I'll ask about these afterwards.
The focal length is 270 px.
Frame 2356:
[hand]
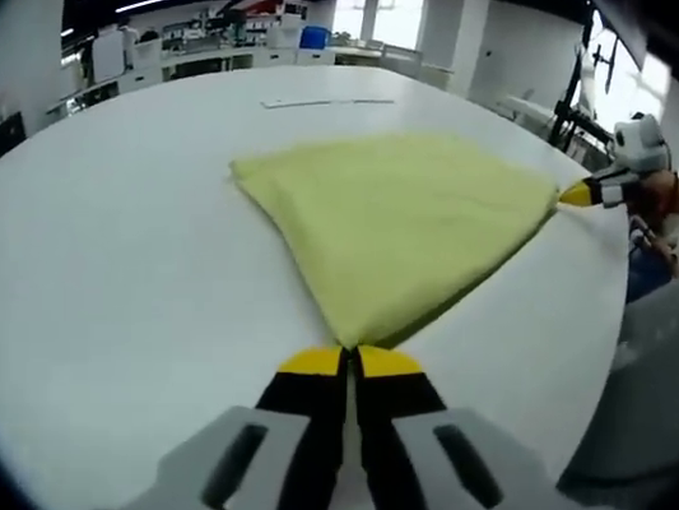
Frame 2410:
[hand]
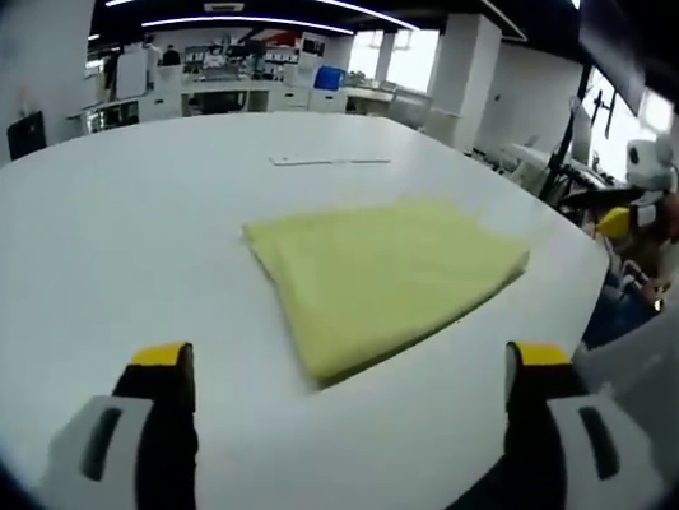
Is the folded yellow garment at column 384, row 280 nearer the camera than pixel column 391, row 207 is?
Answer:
Yes.
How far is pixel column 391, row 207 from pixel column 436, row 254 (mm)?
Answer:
Estimated: 125 millimetres.
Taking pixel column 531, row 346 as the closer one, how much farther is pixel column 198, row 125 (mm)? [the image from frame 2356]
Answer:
Looks like 207 millimetres.
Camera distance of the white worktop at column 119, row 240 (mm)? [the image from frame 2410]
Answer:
Its depth is about 270 millimetres.
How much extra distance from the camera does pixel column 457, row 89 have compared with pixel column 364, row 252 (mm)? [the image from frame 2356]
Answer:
Pixel column 457, row 89 is 3349 millimetres farther back.
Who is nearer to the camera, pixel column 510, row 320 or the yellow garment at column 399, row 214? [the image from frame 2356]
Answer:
Pixel column 510, row 320, by the look of it.
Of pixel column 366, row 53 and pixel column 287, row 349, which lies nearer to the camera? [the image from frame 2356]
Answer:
The nearer one is pixel column 287, row 349.
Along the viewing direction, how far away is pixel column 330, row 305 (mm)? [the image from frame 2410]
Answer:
It's roughly 254 millimetres from the lens.
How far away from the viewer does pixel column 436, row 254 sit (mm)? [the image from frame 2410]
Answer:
About 353 millimetres from the camera.
